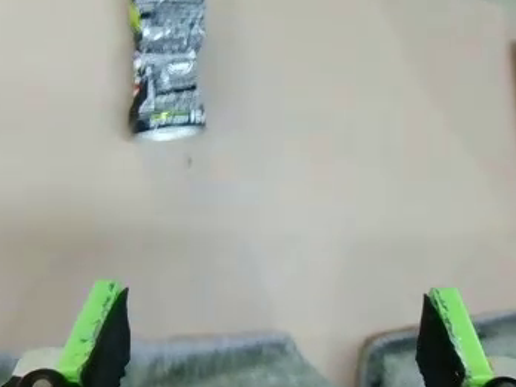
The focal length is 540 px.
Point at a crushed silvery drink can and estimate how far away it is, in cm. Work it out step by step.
Position in the image: (166, 9)
Opposite edges: (134, 58), (196, 58)
Span in the image = 196 - 134 = 62 px
True span ≈ 4.2 cm
Depth = focal length * true span / span in the image = 540 * 4.2 / 62 = 36.6 cm
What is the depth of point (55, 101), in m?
0.364
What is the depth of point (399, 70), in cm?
45.0
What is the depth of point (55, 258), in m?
0.360
